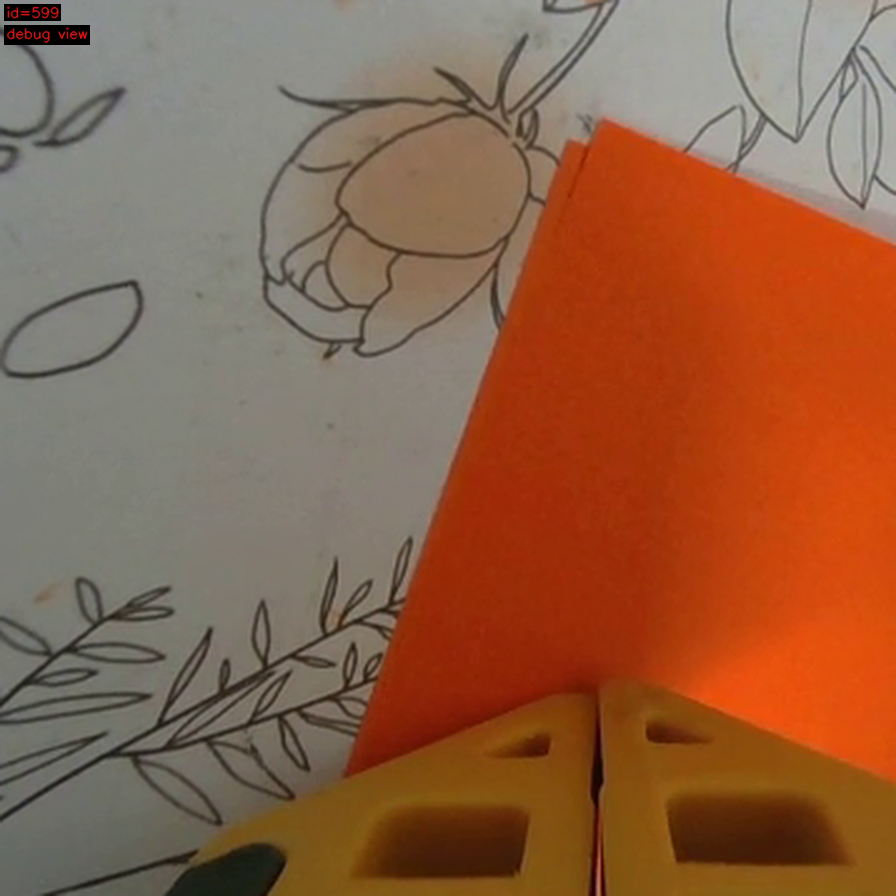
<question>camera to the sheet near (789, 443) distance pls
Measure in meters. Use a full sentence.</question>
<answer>From where the picture was taken, the sheet near (789, 443) is about 0.091m away.</answer>
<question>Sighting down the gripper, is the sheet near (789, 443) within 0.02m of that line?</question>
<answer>no</answer>
